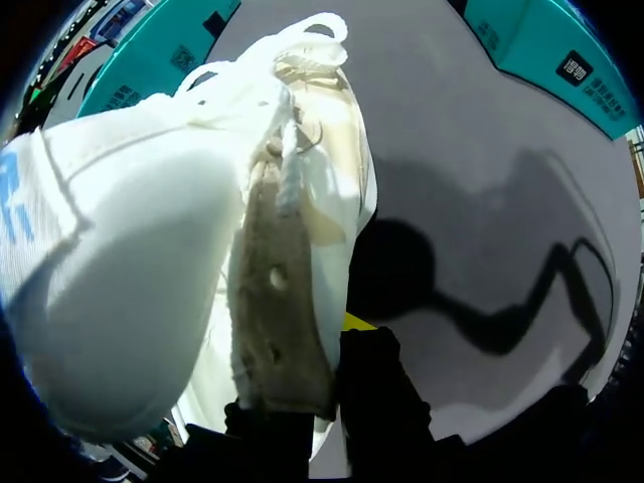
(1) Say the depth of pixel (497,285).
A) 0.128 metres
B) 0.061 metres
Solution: A) 0.128 metres
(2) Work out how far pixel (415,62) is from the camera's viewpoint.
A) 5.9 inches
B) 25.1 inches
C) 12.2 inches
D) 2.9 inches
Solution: A) 5.9 inches
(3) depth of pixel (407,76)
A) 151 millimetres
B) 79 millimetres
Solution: A) 151 millimetres
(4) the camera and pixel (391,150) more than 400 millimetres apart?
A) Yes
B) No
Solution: B) No
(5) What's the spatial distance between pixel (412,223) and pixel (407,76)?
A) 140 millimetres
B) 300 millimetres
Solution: A) 140 millimetres
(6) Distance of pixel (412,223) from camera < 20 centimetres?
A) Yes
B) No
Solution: A) Yes
